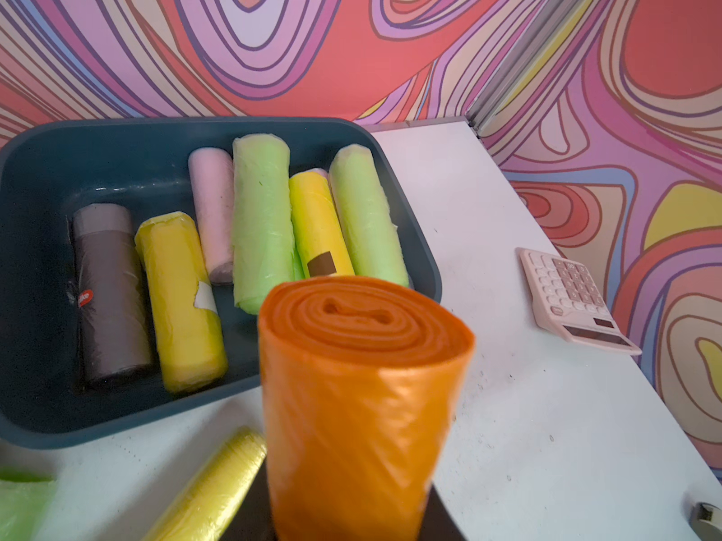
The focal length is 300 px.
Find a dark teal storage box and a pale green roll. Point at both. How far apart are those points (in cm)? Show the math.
Dark teal storage box: pixel (68, 166), depth ≈ 27.9 cm
Pale green roll: pixel (264, 241), depth ≈ 25.2 cm
Difference across the image ≈ 19.9 cm
Depth difference = 27.9 - 25.2 = 2.7 cm
Straight-line distance = sqrt(difference across the image^2 + depth difference^2) = sqrt(19.9^2 + 2.7^2) = 20.1 cm
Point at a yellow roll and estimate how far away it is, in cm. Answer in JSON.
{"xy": [188, 333], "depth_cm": 24.4}
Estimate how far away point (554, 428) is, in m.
0.350
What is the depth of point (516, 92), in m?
0.546
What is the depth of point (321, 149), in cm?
38.2
